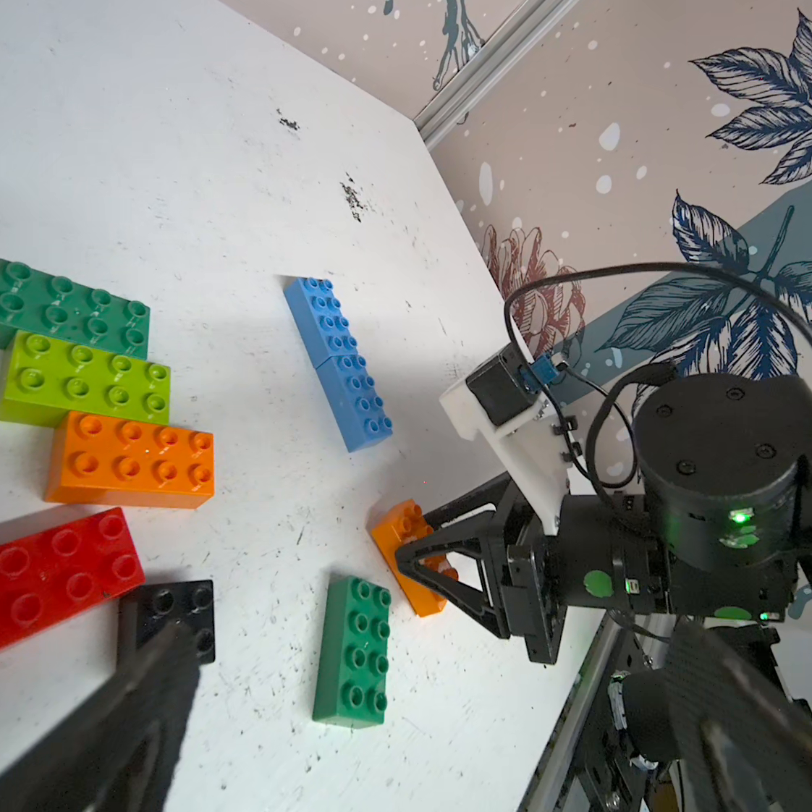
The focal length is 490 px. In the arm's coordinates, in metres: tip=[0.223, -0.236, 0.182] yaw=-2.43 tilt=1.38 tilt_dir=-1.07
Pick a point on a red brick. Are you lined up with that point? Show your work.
Red brick: at (22, 590)
Where the gripper would land if lowered straight down: (84, 771)
Error right in the image ≈ -0.048 m
Error up in the image ≈ 0.039 m
Image right, in the arm's axes = (cos(yaw), sin(yaw)) = (cos(-2.43), sin(-2.43)) = (-0.757, -0.653)
Image up, in the arm's axes = (-sin(yaw), cos(yaw)) = (0.653, -0.757)
Move = error right × image right + error up × image up = -0.048 × (-0.757, -0.653) + 0.039 × (0.653, -0.757) = (0.062, 0.002) m
New position = tip + move = (0.223, -0.236) + (0.062, 0.002) = (0.285, -0.234) m
Distance to move = √(0.062² + 0.002²) = 0.062 m
Lined up (within 0.02 m)? 0.062 ≥ 0.02, so no
